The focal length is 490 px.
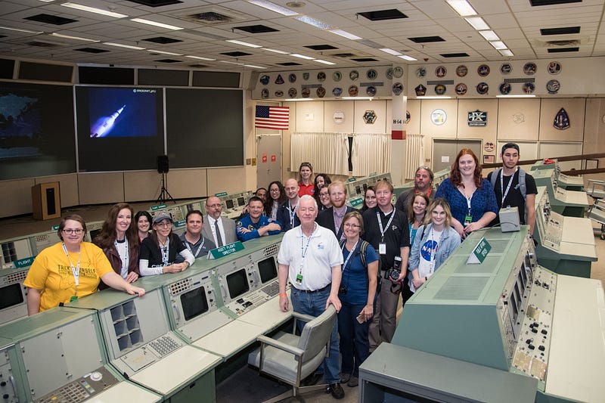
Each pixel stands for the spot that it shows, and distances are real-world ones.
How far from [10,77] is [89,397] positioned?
1003 cm

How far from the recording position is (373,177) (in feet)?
31.6

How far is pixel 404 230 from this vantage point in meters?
4.16

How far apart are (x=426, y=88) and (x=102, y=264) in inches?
374

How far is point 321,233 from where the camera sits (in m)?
3.69

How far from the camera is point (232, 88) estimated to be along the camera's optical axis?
13.5 meters

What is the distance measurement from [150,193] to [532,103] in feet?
32.4

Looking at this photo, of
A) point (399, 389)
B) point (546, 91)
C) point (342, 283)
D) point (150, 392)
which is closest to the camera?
point (399, 389)

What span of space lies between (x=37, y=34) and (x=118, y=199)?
222 inches

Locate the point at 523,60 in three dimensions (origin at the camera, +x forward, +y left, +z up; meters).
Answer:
(10.36, -4.64, 2.95)

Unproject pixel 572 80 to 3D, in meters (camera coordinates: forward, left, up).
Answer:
(9.99, -5.46, 2.45)

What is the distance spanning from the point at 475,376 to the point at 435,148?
11.3 metres

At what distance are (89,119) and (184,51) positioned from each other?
3816mm

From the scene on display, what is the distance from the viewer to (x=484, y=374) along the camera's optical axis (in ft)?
7.73

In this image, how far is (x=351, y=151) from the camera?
558 inches

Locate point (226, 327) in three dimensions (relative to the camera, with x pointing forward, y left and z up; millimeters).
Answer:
(3713, 572, -950)

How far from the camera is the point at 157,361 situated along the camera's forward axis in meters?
3.20

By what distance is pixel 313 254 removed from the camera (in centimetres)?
368

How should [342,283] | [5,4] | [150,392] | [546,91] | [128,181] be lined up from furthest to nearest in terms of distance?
1. [128,181]
2. [546,91]
3. [5,4]
4. [342,283]
5. [150,392]

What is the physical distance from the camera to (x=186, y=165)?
13344 mm

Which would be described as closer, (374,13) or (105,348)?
(105,348)

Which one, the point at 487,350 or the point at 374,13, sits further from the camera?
the point at 374,13

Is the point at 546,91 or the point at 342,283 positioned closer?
the point at 342,283
